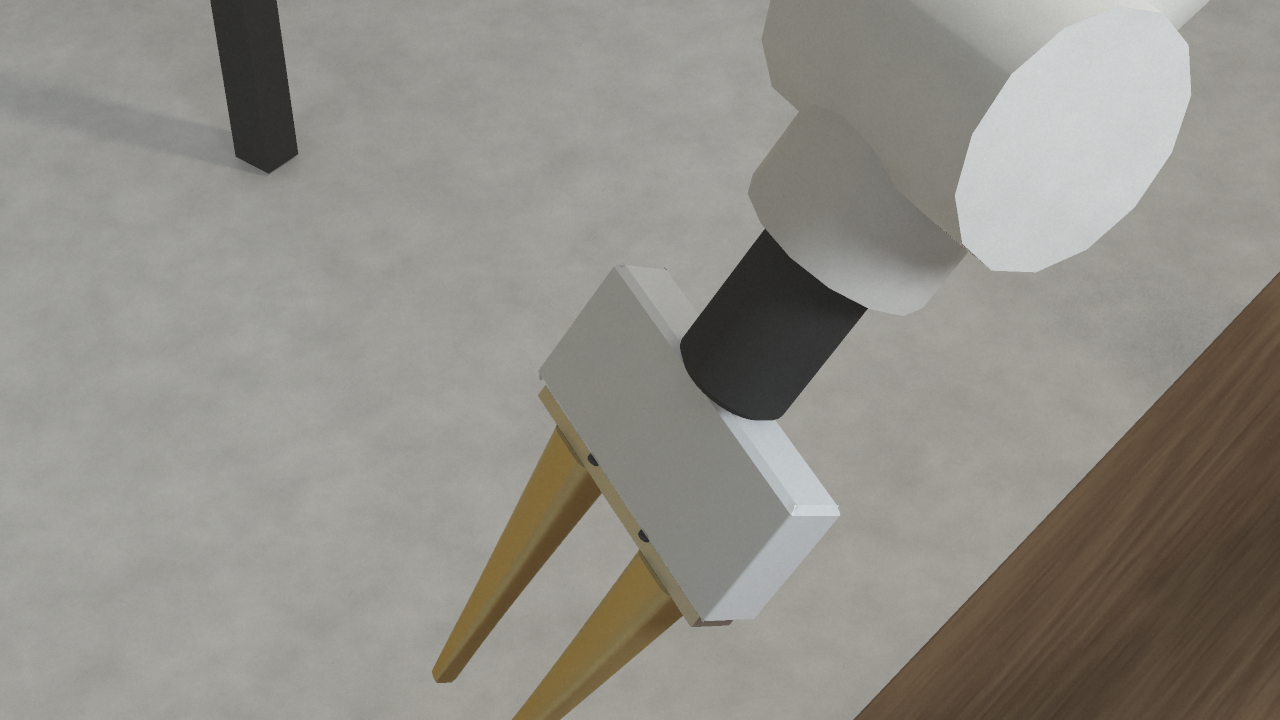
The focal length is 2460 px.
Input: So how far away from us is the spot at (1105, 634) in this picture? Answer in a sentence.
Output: The z-distance from the camera to the spot at (1105, 634) is 114.3 cm.
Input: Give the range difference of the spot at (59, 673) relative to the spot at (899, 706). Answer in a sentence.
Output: Compared with the spot at (899, 706), the spot at (59, 673) is farther from the lens by 86.2 cm.
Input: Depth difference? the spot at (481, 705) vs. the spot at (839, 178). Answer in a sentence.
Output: The depth offset of the spot at (481, 705) relative to the spot at (839, 178) is 122.3 cm.
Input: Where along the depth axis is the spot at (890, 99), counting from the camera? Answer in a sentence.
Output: The distance between the lens and the spot at (890, 99) is 69.2 cm.
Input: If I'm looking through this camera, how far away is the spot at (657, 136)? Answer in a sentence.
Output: The spot at (657, 136) sits 250.8 cm from the camera.
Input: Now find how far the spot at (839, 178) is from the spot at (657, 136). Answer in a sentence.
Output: The straight-line distance between the spot at (657, 136) and the spot at (839, 178) is 180.1 cm.
